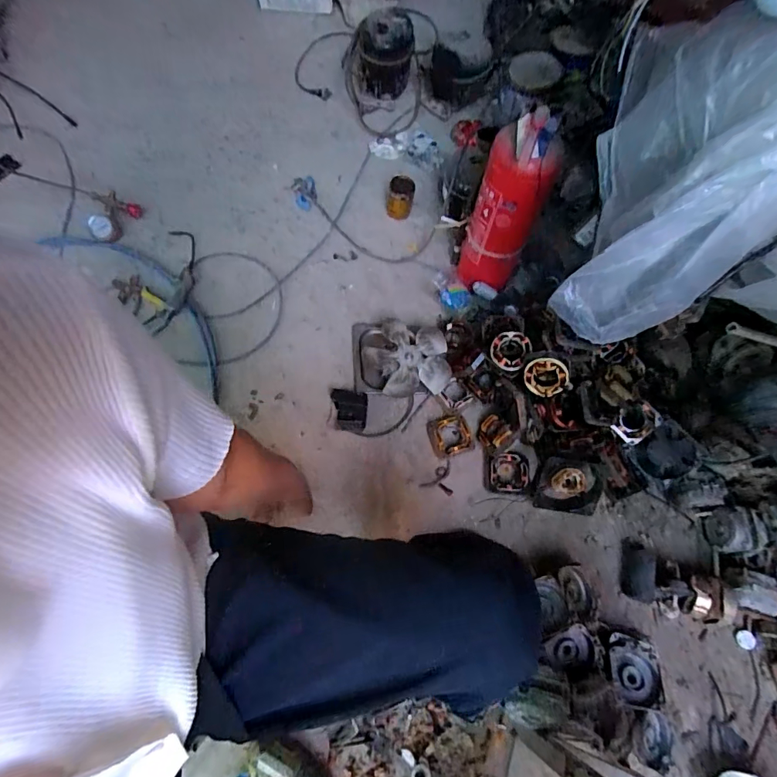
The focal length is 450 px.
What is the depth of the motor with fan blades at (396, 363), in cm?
98.3
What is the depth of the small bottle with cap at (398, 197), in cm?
116.1
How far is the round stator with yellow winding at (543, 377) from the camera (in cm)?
86.2
